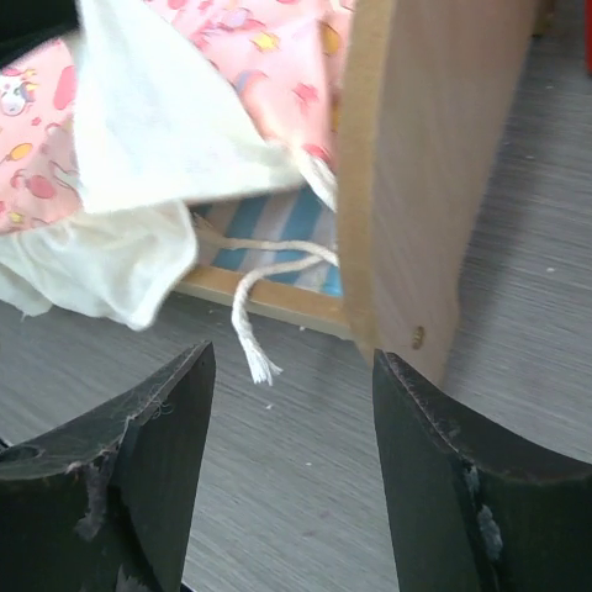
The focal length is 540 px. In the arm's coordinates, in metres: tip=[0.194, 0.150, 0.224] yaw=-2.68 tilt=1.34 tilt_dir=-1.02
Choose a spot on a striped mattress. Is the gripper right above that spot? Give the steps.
Striped mattress: pixel (281, 228)
Spot straight below the gripper: (417, 462)
Offset right in the image: about -0.053 m
Offset up in the image: about 0.124 m
Image right, in the arm's axes = (cos(yaw), sin(yaw)) = (cos(-2.68), sin(-2.68)) = (-0.895, -0.445)
Image up, in the arm's axes = (-sin(yaw), cos(yaw)) = (0.445, -0.895)
Move = offset right * image right + offset up * image up = -0.053 * (-0.895, -0.445) + 0.124 * (0.445, -0.895) = (0.103, -0.087) m
Goal = tip + move = (0.194, 0.150) + (0.103, -0.087) = (0.297, 0.063) m
Length of the move = sqrt(0.103^2 + (-0.087)^2) = 0.135 m
Lined up (within 0.02 m)? 0.135 >= 0.02, so no
